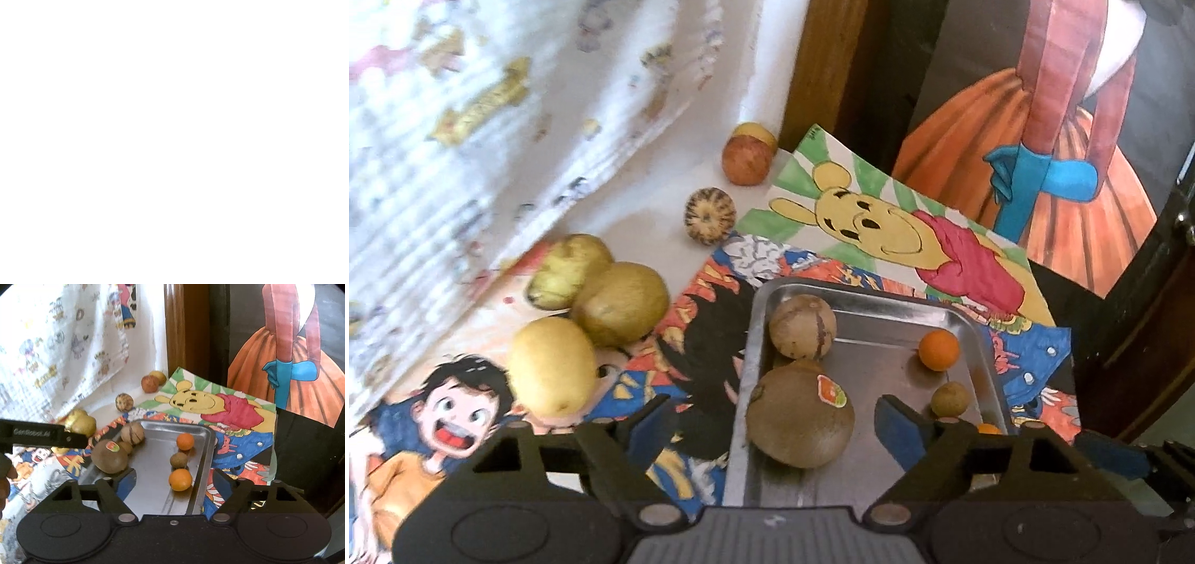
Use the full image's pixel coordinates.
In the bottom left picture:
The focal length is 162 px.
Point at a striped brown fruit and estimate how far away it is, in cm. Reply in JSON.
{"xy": [132, 433], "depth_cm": 30.1}
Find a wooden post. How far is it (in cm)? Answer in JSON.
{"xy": [185, 327], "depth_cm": 46.7}
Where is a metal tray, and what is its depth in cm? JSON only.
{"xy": [207, 439], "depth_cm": 30.7}
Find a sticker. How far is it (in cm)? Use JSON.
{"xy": [112, 447], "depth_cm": 24.6}
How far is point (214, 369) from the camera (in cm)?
69.9
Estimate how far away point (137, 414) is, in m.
0.42
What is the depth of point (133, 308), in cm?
41.4
